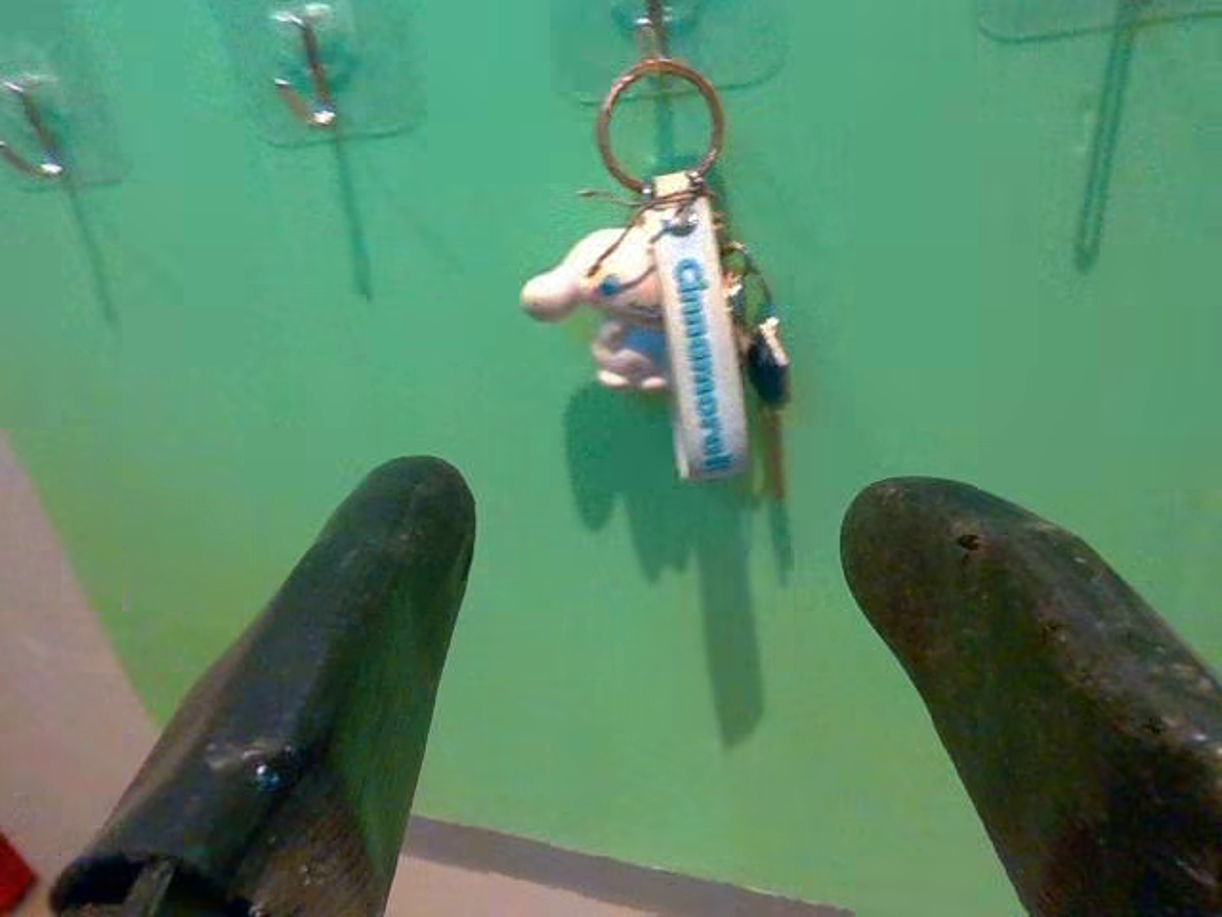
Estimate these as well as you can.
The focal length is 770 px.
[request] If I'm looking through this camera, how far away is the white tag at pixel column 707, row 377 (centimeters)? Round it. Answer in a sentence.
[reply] From where the picture was taken, the white tag at pixel column 707, row 377 is about 15 cm away.
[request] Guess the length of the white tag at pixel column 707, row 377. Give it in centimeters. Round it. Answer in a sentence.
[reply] End to end, the white tag at pixel column 707, row 377 spans about 6 cm.
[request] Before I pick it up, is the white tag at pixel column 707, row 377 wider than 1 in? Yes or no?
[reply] no
